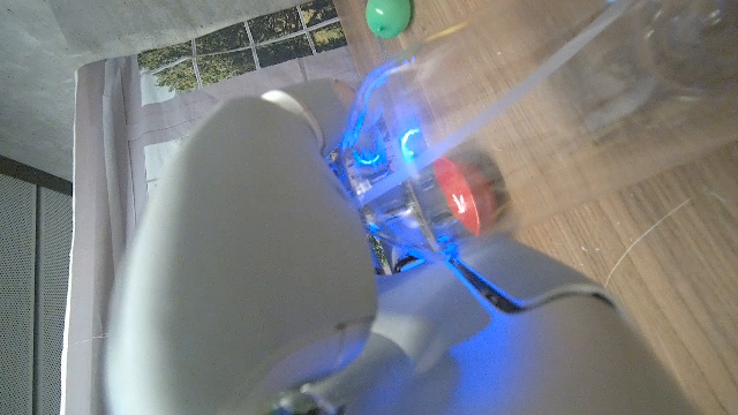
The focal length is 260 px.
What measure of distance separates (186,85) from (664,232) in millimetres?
1115

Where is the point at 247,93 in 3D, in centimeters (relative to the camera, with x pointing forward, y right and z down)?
(84.4, -37.9, -36.0)

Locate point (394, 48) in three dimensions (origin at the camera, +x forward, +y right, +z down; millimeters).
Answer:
(520, 64, -305)

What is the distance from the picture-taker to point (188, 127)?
0.809m

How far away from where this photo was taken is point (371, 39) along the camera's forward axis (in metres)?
0.644

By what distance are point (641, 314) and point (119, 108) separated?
4.029ft

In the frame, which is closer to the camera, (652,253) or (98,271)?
(652,253)

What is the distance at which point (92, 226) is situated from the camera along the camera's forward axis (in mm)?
678

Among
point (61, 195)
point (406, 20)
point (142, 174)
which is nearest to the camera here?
point (406, 20)

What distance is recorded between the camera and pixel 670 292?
0.176 meters

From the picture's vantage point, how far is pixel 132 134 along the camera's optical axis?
79.7cm

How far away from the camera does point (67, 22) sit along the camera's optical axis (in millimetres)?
845

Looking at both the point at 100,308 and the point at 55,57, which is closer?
the point at 100,308

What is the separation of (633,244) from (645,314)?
0.167ft

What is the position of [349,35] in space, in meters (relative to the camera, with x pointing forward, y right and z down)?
(0.832, -0.042, -0.529)

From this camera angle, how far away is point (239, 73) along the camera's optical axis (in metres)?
0.876

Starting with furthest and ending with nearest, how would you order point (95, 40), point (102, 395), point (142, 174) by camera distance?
1. point (95, 40)
2. point (142, 174)
3. point (102, 395)

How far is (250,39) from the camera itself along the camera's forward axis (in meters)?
0.949

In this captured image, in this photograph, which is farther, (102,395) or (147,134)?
(147,134)

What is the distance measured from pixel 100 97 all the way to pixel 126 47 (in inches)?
9.55

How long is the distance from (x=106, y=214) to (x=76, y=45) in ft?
2.118

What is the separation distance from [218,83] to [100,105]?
1.170ft

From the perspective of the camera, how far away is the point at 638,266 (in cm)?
19.1
